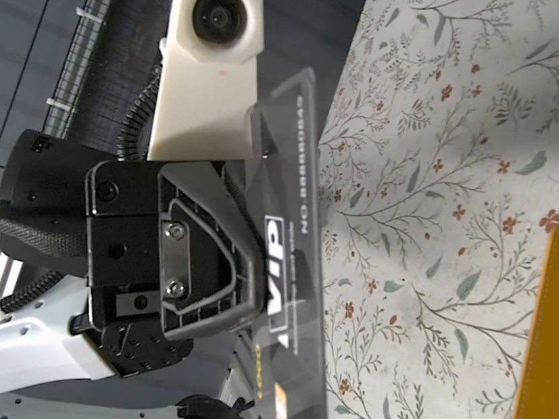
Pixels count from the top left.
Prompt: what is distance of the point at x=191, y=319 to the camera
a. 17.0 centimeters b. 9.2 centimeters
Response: a

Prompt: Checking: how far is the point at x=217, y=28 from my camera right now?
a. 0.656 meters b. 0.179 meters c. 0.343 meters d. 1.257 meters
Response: b

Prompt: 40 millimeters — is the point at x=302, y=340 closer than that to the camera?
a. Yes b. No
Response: b

